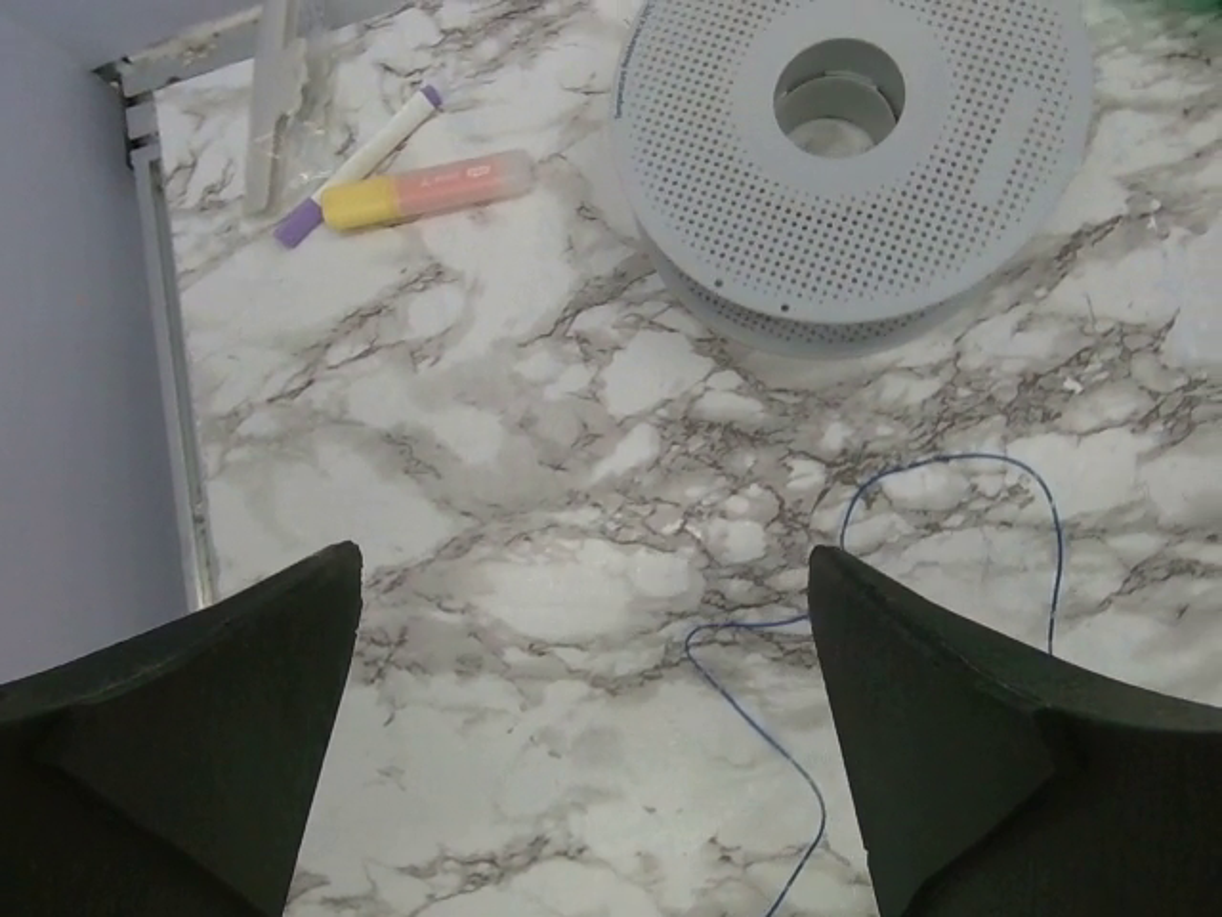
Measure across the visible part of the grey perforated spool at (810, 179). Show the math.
Physical size ≈ 18.3 cm
Edges: (621, 179), (1068, 179)
Size in pixels = 1068 − 621 = 447 px
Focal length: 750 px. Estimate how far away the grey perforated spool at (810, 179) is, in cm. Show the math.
Distance from the camera = focal length × physical size / size in pixels = 750 × 18.3 / 447 = 30.7 cm
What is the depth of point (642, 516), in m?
0.382
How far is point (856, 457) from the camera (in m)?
0.366
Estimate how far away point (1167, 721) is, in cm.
6.4
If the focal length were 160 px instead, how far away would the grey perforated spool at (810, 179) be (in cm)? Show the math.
Distance from the camera = focal length × physical size / size in pixels = 160 × 18.3 / 447 = 6.6 cm
